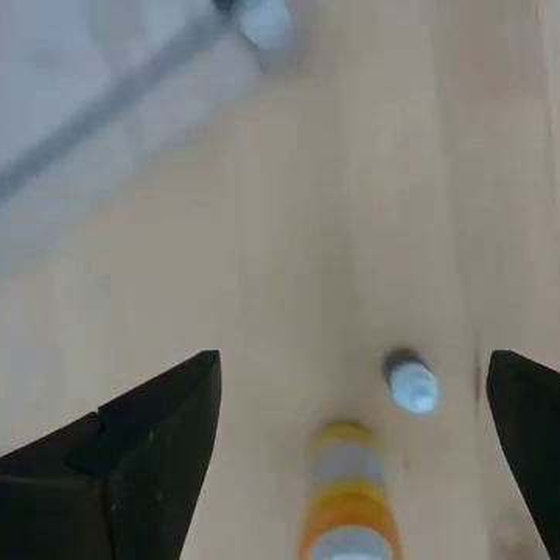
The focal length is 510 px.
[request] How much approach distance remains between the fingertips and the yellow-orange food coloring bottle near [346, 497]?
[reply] 1.4 inches from the fingertips.
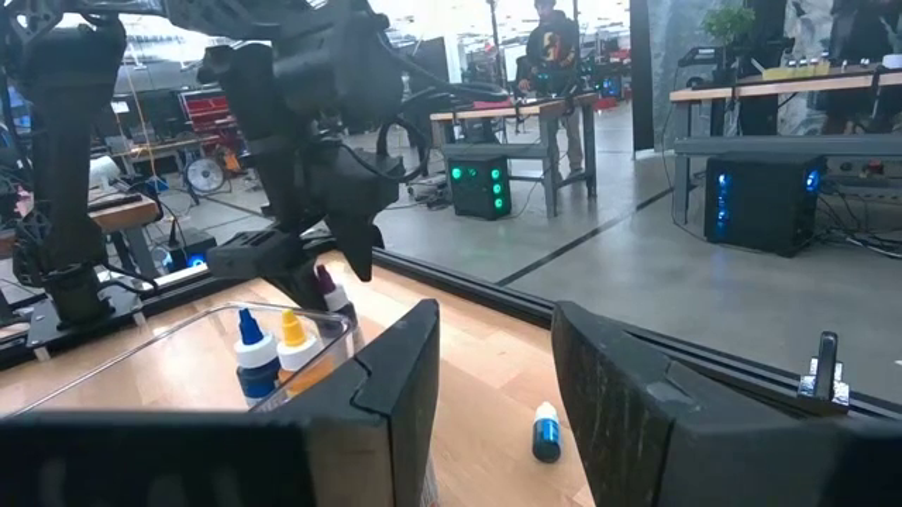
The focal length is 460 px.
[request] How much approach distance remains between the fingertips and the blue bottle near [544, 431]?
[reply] 5.9 inches from the fingertips.
